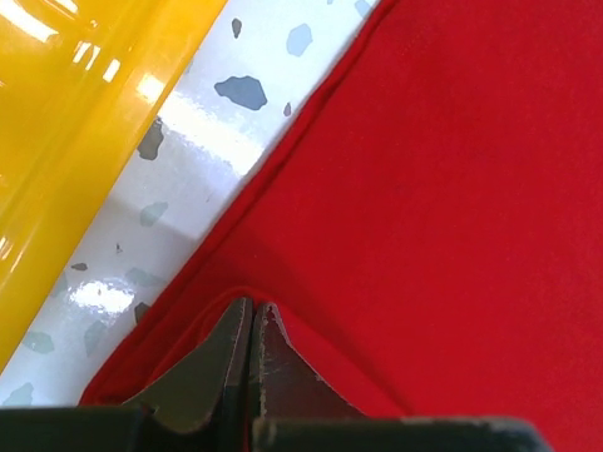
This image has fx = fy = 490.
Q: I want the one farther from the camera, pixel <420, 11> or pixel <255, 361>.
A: pixel <420, 11>
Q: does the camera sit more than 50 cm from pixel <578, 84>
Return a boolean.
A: false
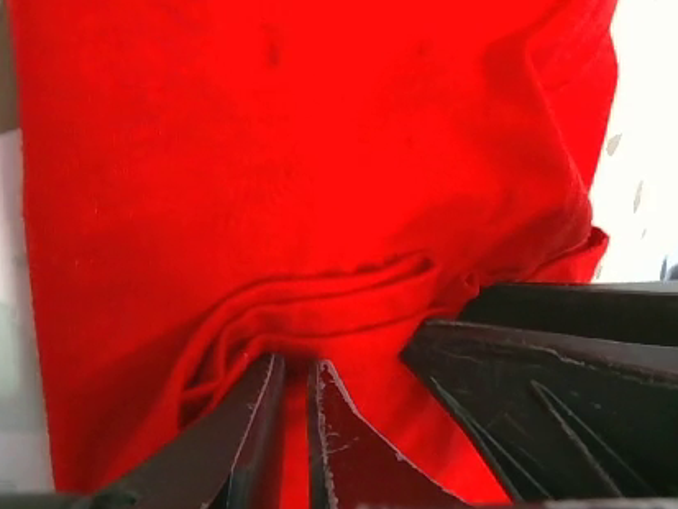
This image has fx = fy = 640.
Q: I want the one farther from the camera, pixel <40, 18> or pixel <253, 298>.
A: pixel <253, 298>
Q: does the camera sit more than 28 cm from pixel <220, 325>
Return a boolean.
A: false
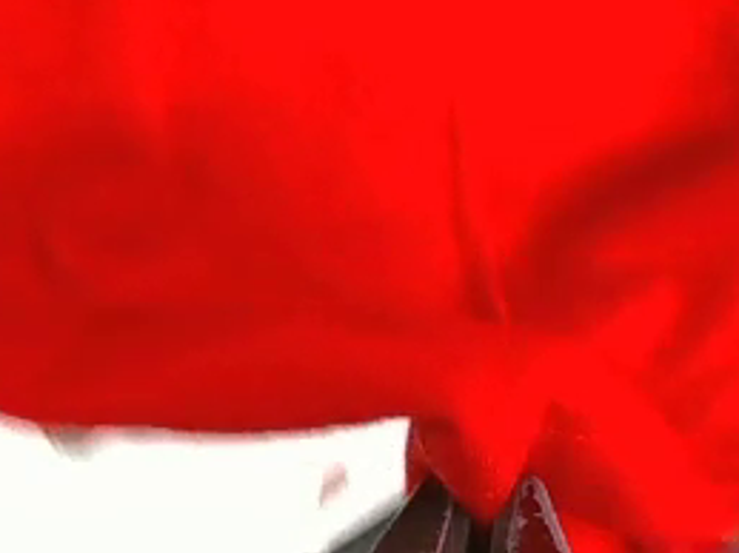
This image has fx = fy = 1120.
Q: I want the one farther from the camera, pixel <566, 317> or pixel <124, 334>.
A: pixel <566, 317>
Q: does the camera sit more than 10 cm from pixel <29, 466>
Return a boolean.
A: true
